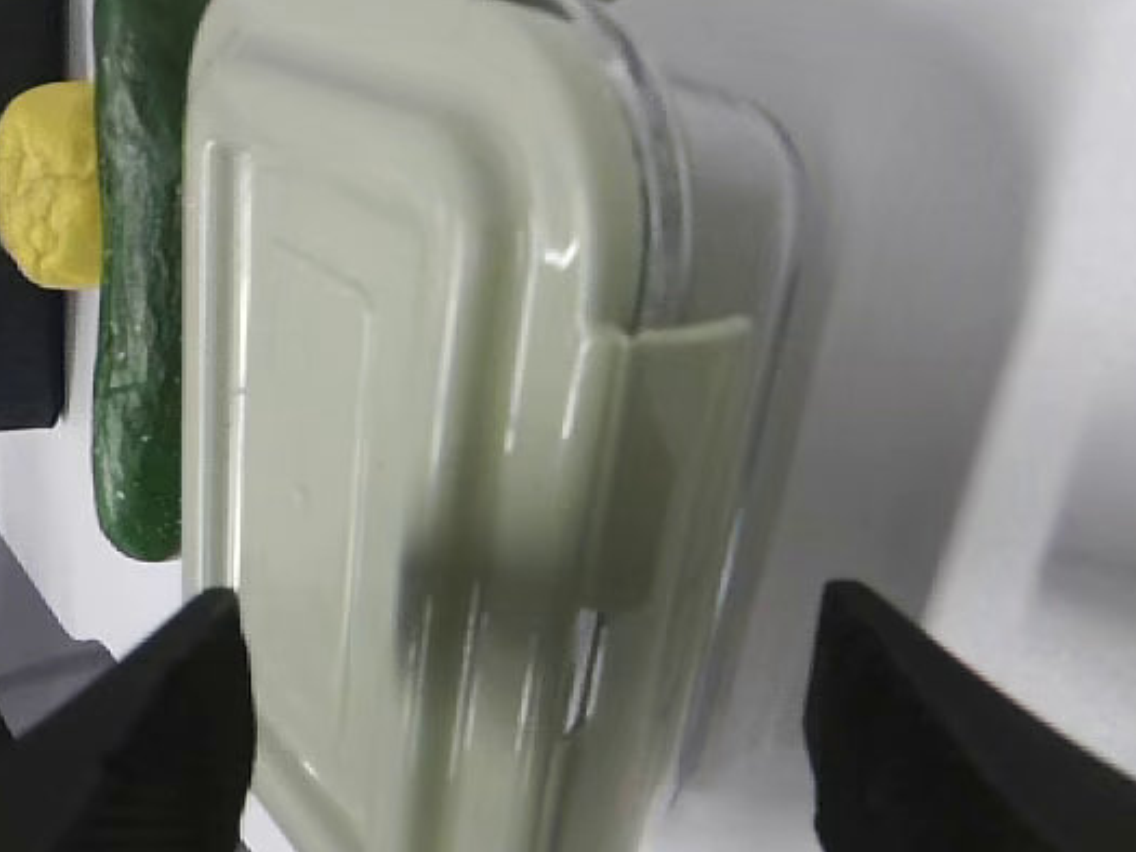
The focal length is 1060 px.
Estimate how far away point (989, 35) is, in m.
0.132
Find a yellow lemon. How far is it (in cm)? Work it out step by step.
Location: (44, 193)
Edge pixels: (39, 87), (50, 286)
Size in the image = √((50 - 39)² + (286 - 87)²) = 199 px
Physical size ≈ 5.8 cm
Distance from the camera = focal length · physical size / size in the image = 1060 · 5.8 / 199 = 30.9 cm
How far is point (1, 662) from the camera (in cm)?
101.5
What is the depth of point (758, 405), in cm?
16.7
